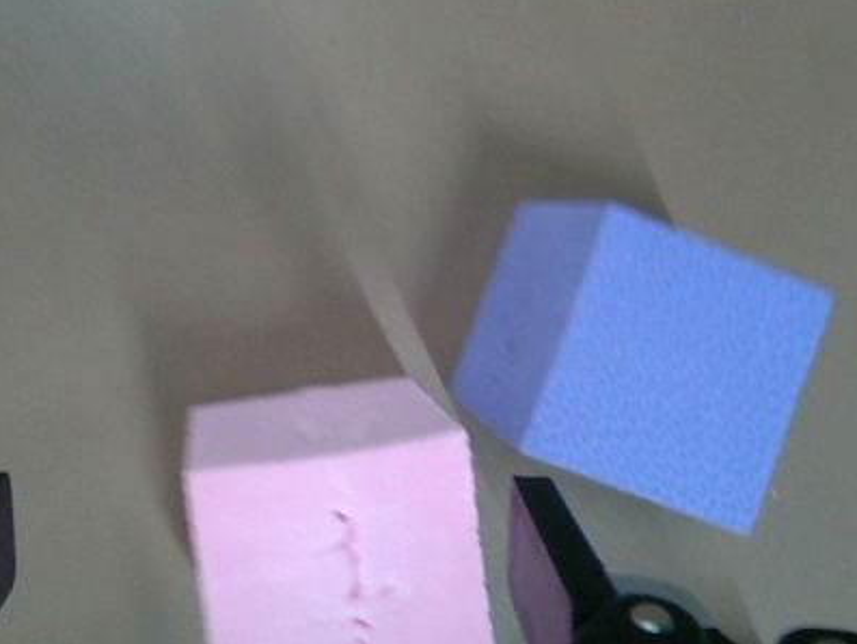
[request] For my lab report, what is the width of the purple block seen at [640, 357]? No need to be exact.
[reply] 8 cm
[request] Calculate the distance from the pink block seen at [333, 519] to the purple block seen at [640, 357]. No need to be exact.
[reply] 8 cm
